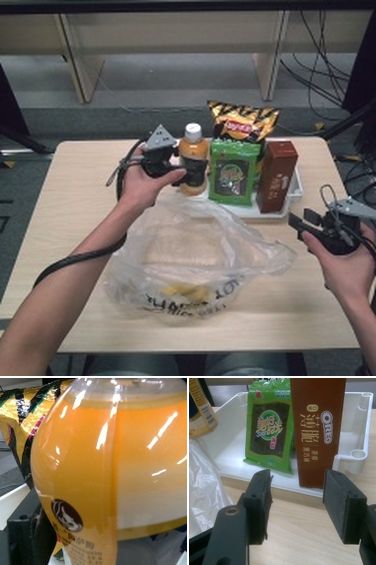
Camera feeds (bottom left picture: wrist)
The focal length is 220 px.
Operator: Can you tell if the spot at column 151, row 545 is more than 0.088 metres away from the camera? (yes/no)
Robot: No
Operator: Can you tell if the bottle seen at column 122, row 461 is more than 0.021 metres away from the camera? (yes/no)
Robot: Yes
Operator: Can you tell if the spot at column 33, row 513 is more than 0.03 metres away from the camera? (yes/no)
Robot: Yes
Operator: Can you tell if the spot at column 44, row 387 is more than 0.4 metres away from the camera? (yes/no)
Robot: No
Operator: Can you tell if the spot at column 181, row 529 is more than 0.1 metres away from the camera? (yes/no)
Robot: No
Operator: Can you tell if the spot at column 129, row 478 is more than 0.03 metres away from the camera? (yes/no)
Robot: Yes
